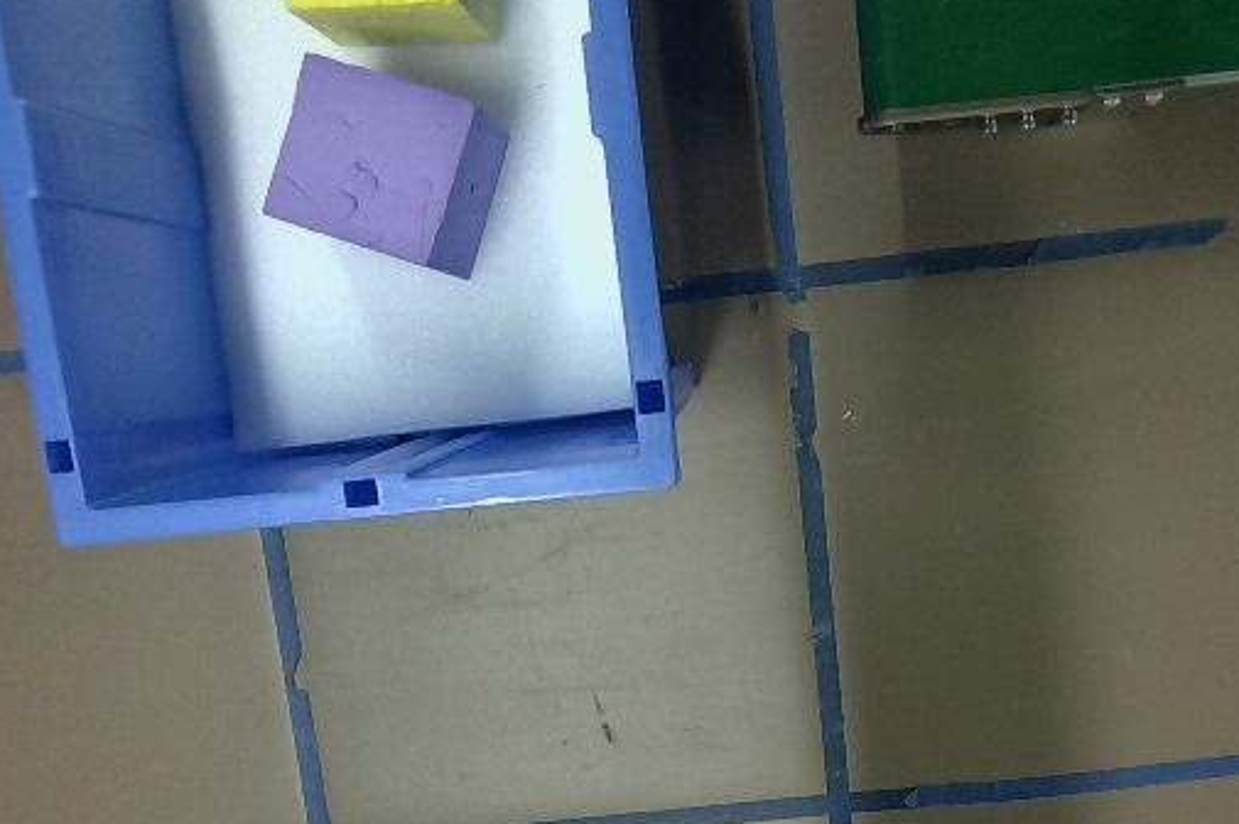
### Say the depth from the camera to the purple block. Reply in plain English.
The depth is 388mm.

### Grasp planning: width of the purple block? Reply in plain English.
That'd be about 73mm.

